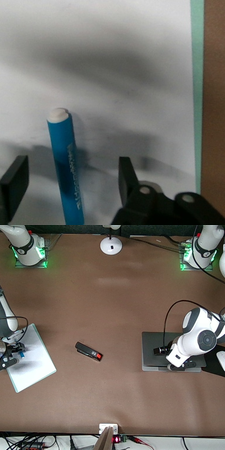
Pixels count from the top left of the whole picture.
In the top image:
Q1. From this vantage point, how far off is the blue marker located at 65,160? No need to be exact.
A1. 0.16 metres

